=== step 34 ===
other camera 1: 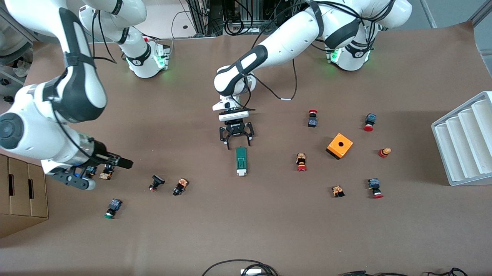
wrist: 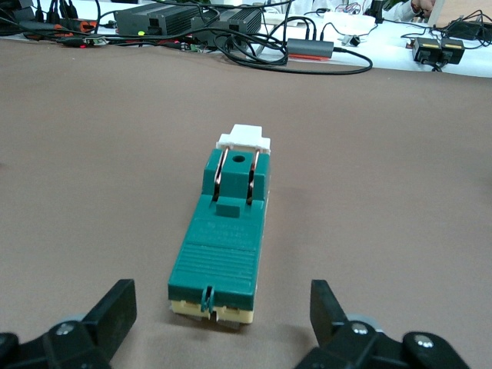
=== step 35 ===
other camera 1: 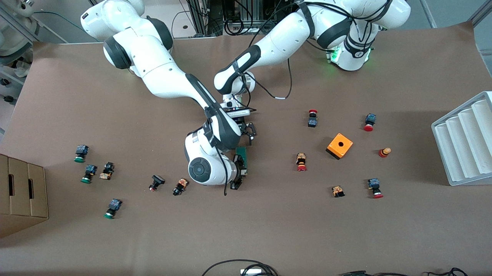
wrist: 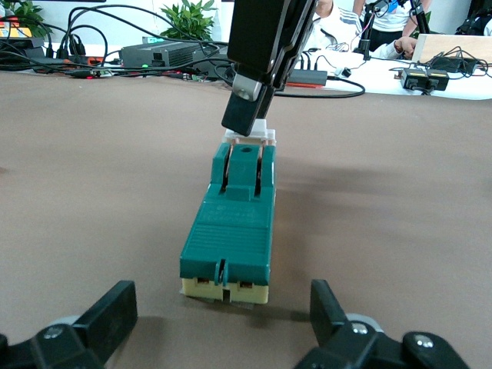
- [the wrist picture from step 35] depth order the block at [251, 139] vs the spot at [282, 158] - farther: the spot at [282, 158]
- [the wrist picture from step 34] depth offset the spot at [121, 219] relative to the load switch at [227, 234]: 49 mm
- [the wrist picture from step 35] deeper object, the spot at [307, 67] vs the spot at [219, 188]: the spot at [307, 67]
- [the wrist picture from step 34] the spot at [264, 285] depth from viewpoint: 179 mm
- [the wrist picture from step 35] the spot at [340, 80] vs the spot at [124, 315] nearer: the spot at [124, 315]
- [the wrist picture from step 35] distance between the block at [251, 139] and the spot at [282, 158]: 96 mm
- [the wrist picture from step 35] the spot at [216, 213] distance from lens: 172 mm
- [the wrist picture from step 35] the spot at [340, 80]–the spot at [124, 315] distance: 650 mm
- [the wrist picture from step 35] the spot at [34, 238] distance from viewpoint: 193 mm
